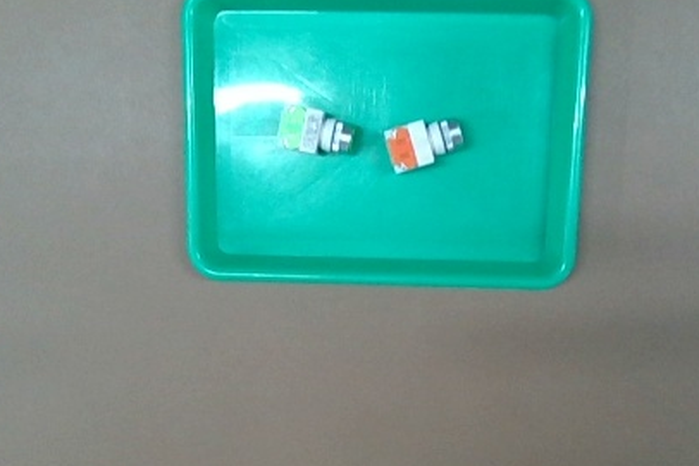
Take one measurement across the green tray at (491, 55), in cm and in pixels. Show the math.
Physical span ≈ 33.6 cm
Edges: (187, 127), (581, 136)
Apparent span = √((581 - 187)² + (136 - 127)²) = 394 px
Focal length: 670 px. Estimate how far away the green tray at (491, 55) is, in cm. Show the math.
Distance from the camera = focal length × physical span / apparent span = 670 × 33.6 / 394 = 57.1 cm
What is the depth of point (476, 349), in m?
0.619
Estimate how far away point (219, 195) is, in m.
0.604
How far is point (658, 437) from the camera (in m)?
0.627
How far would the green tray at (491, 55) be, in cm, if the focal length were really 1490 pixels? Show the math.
Distance from the camera = focal length × physical span / apparent span = 1490 × 33.6 / 394 = 127.1 cm
